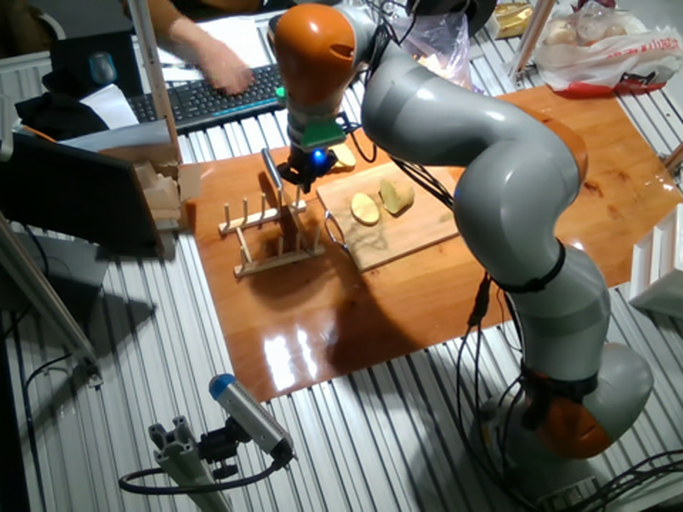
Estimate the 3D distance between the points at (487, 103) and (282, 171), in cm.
47.8
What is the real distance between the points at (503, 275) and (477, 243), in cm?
6.6
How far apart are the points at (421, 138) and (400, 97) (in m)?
0.065
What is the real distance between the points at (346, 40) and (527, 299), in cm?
47.0
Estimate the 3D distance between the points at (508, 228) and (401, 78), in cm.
26.8
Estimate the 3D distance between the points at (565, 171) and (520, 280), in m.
0.155
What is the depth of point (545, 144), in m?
0.837
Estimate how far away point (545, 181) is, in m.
0.815
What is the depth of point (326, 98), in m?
1.052
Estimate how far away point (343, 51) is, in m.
0.983
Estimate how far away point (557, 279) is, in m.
0.864
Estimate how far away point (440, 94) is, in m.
0.894
